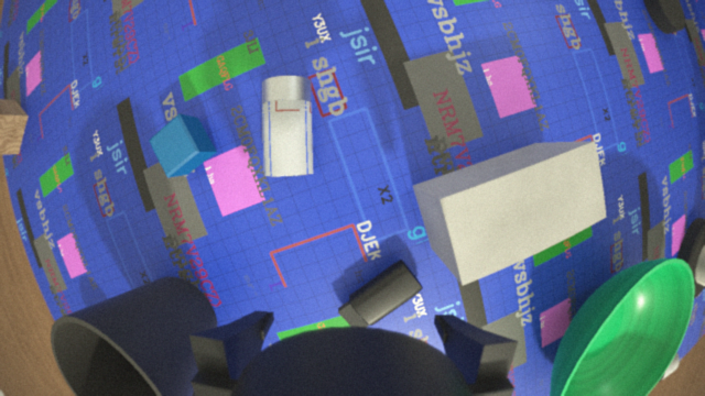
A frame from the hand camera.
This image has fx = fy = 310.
wrist view, how much up or down to line the jaws with the cube located at <15, 128>? 110 millimetres up
How much approach distance remains between the fingertips and the battery located at <286, 125>? about 32 millimetres
In the left-right direction, how far is the plug located at <380, 296> from the fingers? 15 millimetres to the right
Are you pointing at the block located at <511, 206> closely enough that the miss is under 50 millimetres? Yes or no? no
In the left-right direction, how far is the surface at <8, 176> from the fingers? 355 millimetres to the left
What is the separation between the fingertips and the cube located at <182, 145>? about 122 millimetres
